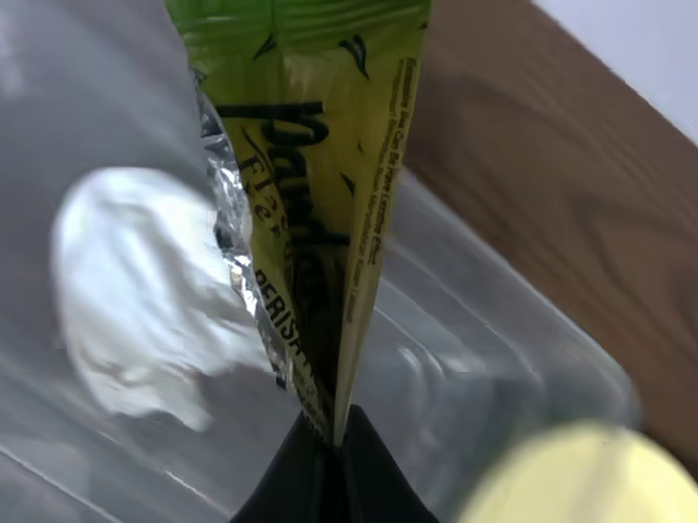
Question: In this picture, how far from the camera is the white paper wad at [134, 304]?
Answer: 17.0 cm

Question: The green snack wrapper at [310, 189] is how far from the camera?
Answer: 10.2 cm

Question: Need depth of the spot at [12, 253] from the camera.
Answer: 19.1 cm

